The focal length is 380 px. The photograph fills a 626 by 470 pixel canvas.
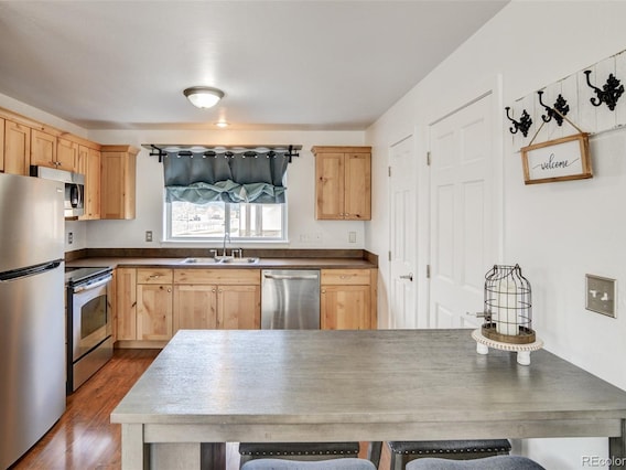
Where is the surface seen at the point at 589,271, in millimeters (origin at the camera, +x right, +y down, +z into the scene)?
(916, 123, 1305)

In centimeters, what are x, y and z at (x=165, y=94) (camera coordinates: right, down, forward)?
(-116, -111, 298)

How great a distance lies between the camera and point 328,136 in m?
4.40

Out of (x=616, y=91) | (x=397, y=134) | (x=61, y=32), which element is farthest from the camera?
(x=397, y=134)

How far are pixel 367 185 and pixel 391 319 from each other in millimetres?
1481

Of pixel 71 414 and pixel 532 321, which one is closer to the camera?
pixel 532 321

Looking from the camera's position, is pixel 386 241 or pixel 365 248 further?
pixel 365 248

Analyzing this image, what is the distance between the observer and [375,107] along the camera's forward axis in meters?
3.43

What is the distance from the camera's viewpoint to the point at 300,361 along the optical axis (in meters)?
1.42

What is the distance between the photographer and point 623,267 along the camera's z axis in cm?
117

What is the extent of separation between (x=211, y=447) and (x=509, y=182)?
1660 millimetres

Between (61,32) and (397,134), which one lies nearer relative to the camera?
(61,32)

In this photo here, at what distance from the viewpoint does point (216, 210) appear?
4478mm

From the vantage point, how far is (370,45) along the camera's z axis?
86.4 inches

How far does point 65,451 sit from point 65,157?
7.75ft

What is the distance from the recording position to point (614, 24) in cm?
119

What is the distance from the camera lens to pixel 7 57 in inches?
89.8

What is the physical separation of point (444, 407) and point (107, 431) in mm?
2299

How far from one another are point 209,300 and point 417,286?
2078mm

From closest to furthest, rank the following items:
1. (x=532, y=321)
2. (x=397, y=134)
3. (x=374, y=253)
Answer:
(x=532, y=321) < (x=397, y=134) < (x=374, y=253)

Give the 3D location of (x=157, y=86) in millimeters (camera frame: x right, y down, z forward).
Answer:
(-1157, -1099, 2797)

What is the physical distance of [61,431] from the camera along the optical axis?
2.43 metres

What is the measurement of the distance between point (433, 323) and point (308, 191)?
2377 mm
